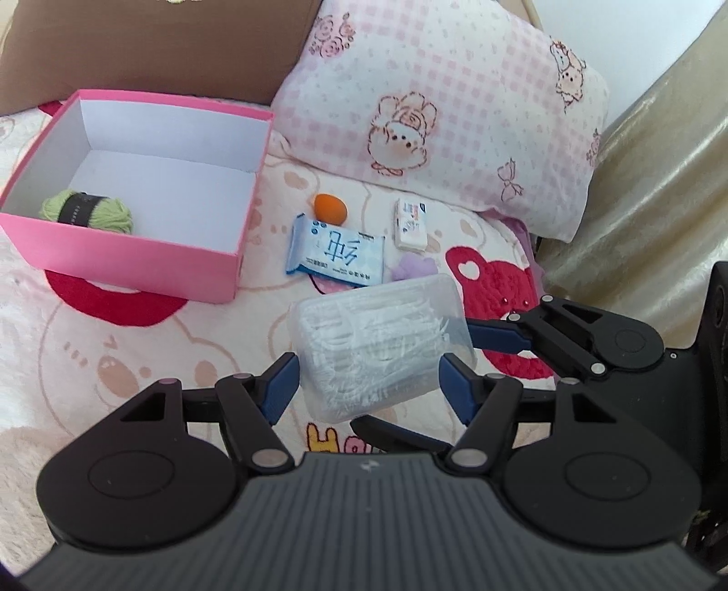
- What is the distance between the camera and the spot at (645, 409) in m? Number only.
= 0.101
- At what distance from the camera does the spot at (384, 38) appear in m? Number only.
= 0.405
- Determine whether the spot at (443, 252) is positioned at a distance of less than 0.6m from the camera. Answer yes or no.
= yes
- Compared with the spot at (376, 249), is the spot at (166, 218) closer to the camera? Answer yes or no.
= yes
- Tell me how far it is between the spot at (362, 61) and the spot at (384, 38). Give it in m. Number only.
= 0.049
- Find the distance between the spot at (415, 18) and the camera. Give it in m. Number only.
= 0.395
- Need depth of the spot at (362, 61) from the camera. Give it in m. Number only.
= 0.421
